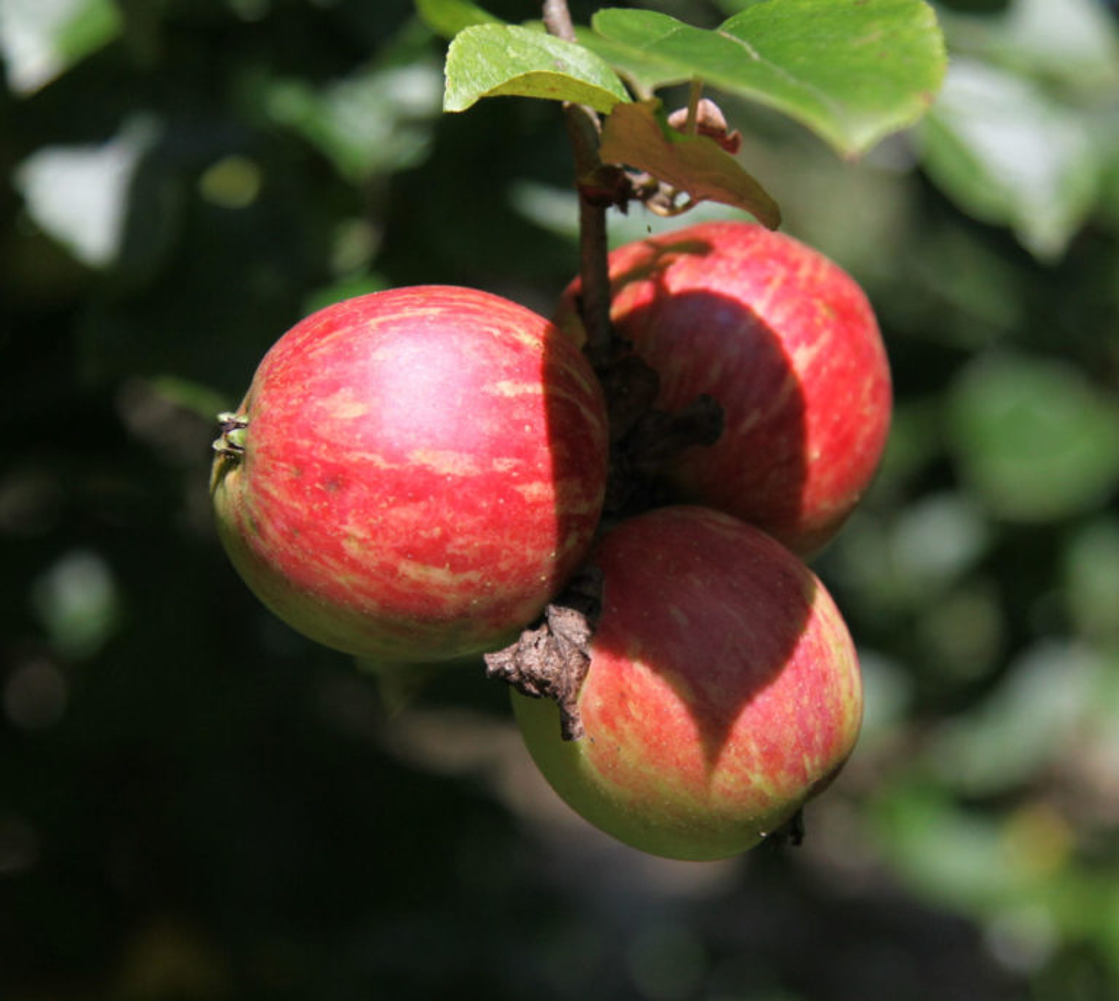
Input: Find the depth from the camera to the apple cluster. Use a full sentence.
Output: The apple cluster has a depth from the camera of 344 mm.
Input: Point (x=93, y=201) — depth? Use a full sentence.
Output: The camera sees point (x=93, y=201) at a depth of 468 mm.
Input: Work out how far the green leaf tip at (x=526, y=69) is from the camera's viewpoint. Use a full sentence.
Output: The green leaf tip at (x=526, y=69) is at a depth of 321 mm.
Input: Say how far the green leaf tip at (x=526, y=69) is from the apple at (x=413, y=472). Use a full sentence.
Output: Taking depth into account, the green leaf tip at (x=526, y=69) and the apple at (x=413, y=472) are 70 mm apart.
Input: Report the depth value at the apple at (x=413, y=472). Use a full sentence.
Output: The depth of the apple at (x=413, y=472) is 333 mm.
